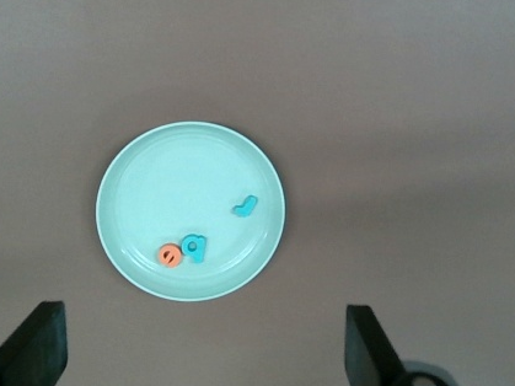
sideways alignment to the blue plate at pixel x=193, y=186 = Left: 3.8 cm.
TCP approach offset of the blue plate at pixel x=193, y=186 = 35.7 cm.
